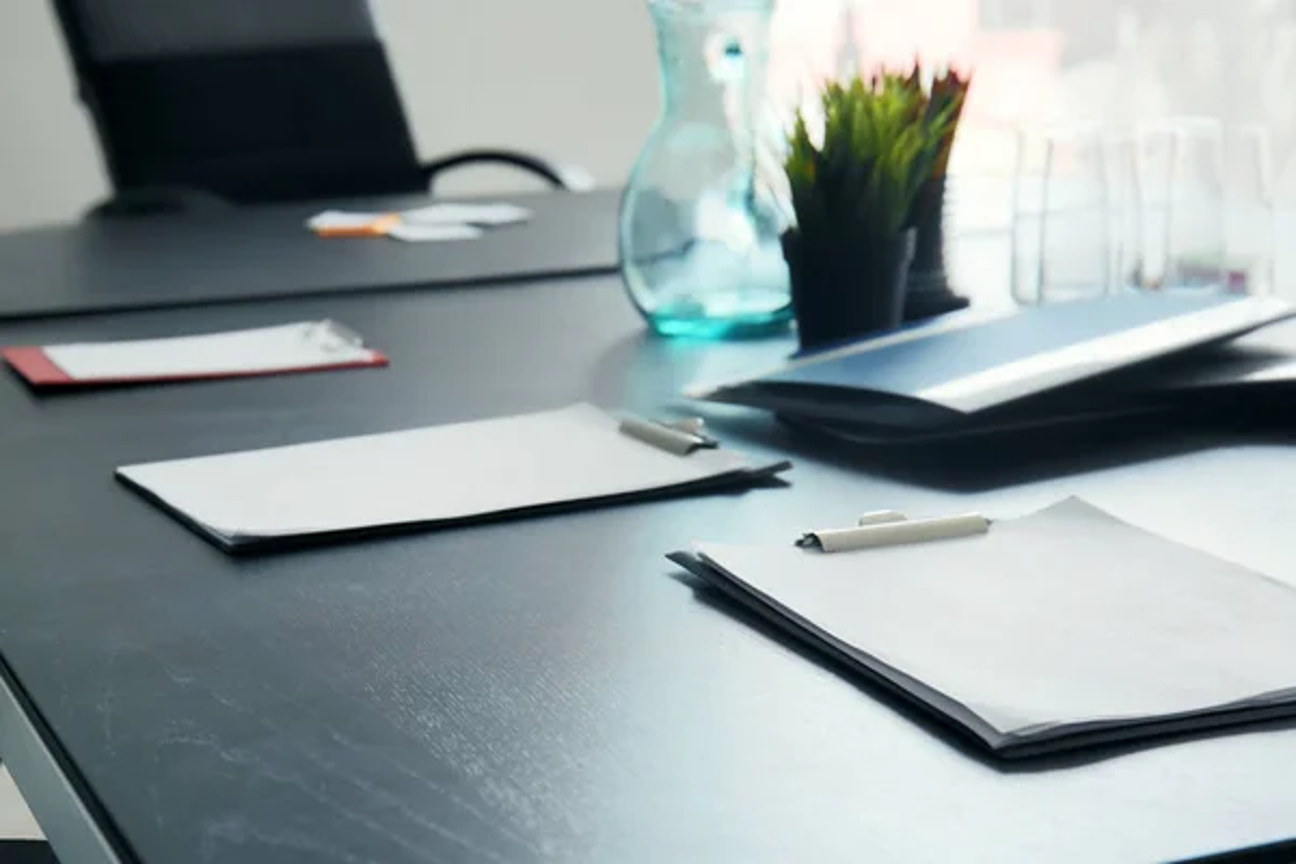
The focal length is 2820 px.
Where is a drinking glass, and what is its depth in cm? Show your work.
Pixel: (1061, 214)
Edge pixels: (1057, 301), (1061, 126)
Apparent span = sqrt((1061 - 1057)**2 + (301 - 126)**2) = 175 px
Real span ~ 11.7 cm
Distance = focal length * real span / apparent span = 2820 * 11.7 / 175 = 188.5 cm
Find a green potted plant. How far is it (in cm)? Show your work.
Pixel: (858, 204)
Edge pixels: (828, 342), (886, 74)
Apparent span = sqrt((886 - 828)**2 + (342 - 74)**2) = 274 px
Real span ~ 16.8 cm
Distance = focal length * real span / apparent span = 2820 * 16.8 / 274 = 172.9 cm
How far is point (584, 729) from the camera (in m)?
1.172
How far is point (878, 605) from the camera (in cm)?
125.5
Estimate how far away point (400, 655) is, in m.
1.252
